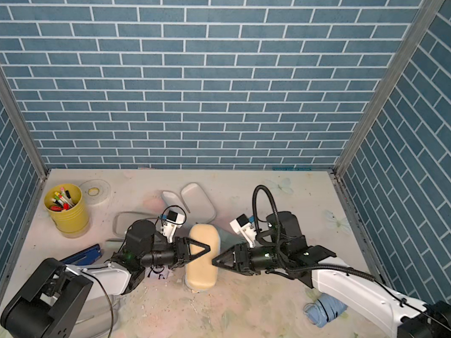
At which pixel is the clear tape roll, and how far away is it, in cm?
(94, 192), 116.5 cm
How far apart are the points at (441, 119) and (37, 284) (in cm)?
99.9
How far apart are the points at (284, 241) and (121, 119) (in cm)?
70.3
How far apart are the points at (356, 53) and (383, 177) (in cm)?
39.9
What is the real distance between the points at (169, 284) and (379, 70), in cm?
91.4
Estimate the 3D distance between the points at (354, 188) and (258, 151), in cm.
39.0
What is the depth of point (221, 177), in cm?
123.4
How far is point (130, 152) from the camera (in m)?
1.206
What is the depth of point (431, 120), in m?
0.823
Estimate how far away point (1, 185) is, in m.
0.990
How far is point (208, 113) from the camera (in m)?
1.071
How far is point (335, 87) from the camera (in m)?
1.003
